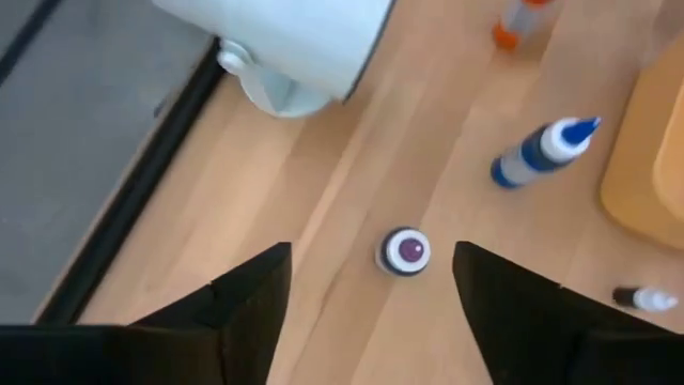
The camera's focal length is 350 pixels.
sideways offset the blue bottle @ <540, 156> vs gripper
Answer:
right 13.4 centimeters
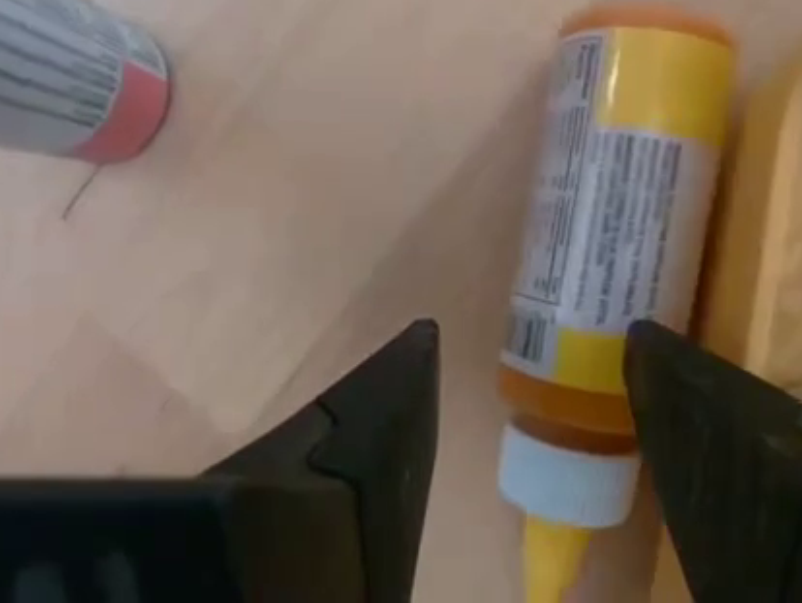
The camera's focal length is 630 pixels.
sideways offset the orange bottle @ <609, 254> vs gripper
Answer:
right 1.6 centimeters
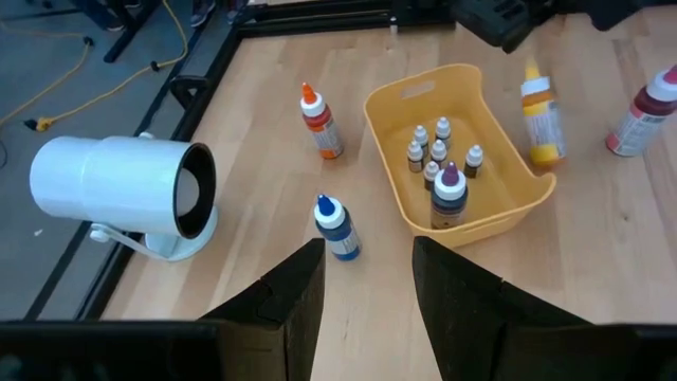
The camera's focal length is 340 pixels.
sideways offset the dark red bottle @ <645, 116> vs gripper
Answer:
right 29.3 centimeters
